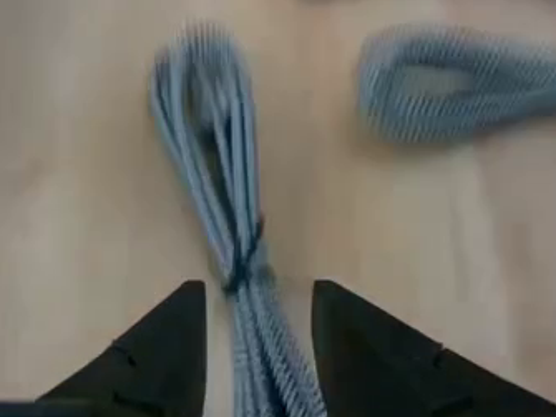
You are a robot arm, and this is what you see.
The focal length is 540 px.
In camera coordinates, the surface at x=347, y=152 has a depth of 17.8 centimeters.
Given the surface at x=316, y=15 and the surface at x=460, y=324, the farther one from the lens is the surface at x=316, y=15.
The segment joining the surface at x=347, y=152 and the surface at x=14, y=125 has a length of 10.6 centimeters.
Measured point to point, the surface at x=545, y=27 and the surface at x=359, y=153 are 10.3 centimeters apart.
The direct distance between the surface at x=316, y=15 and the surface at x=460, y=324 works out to 11.7 centimeters.
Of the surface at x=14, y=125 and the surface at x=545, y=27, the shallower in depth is the surface at x=14, y=125.
